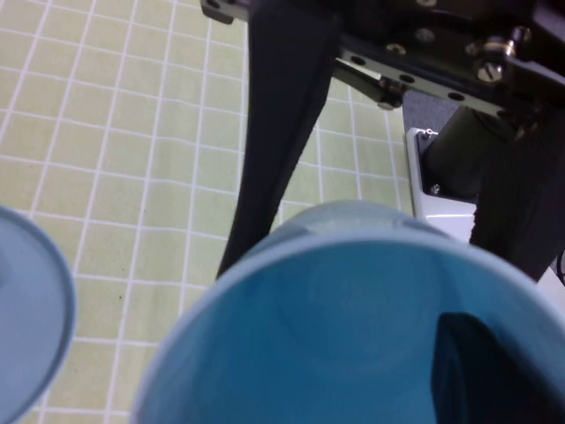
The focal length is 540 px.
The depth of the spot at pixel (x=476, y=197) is 22.5 inches.
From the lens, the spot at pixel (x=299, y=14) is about 4.8 inches away.
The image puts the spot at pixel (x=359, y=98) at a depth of 24.4 inches.
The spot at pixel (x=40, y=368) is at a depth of 14.3 inches.
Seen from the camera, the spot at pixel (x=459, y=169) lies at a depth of 21.1 inches.
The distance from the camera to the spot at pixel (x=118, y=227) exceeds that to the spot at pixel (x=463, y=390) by 13.8 inches.
